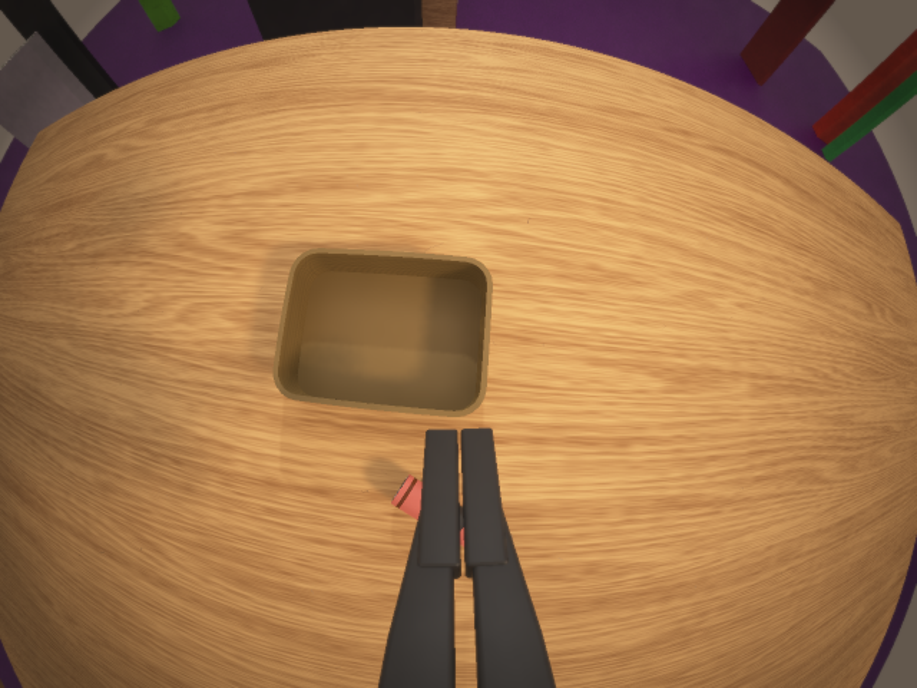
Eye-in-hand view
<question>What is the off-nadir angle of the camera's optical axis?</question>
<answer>About 10 degrees</answer>
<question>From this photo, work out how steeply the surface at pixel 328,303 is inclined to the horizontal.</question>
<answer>About 0 degrees</answer>
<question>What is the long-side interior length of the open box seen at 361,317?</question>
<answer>About 0.08 meters</answer>
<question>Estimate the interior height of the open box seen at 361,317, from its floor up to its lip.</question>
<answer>About 0.02 meters</answer>
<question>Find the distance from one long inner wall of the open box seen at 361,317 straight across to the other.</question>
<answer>About 0.06 meters</answer>
